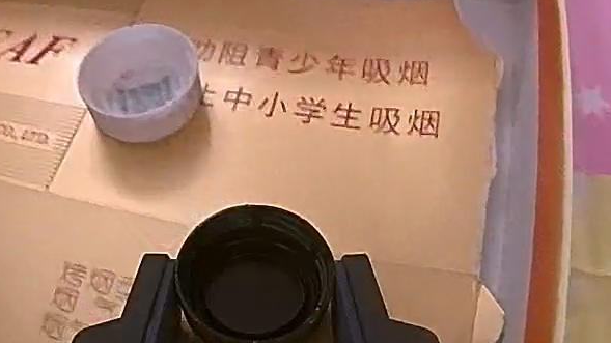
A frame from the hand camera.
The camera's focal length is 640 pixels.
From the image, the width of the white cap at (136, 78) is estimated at 2.9 centimeters.
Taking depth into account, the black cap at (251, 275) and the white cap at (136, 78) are 6.0 centimeters apart.
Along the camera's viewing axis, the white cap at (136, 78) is 15.5 centimeters out.
